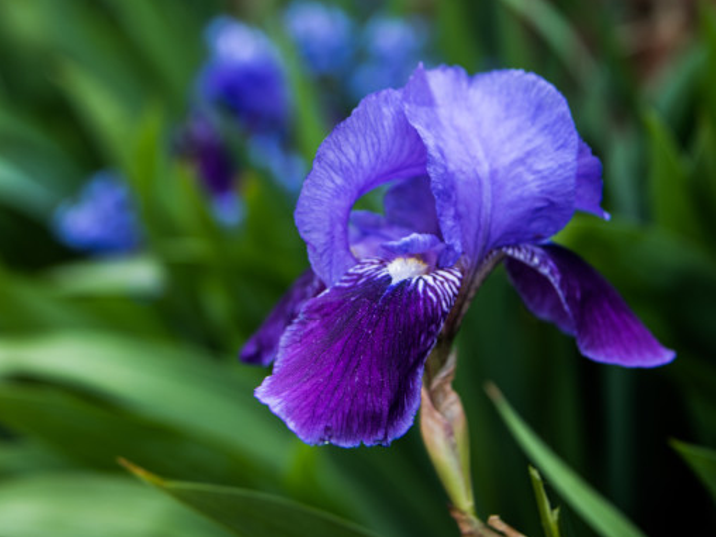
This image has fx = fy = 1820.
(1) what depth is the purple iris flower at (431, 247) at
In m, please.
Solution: 0.479
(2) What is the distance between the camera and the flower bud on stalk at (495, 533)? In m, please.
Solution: 0.474
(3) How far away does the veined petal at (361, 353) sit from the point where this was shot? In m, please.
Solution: 0.456
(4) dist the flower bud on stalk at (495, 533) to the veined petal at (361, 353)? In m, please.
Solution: 0.063
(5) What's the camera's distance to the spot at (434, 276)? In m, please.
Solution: 0.473
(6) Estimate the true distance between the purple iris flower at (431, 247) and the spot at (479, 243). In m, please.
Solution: 0.014
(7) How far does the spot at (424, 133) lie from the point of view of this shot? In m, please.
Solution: 0.473
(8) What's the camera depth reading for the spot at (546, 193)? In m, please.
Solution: 0.482
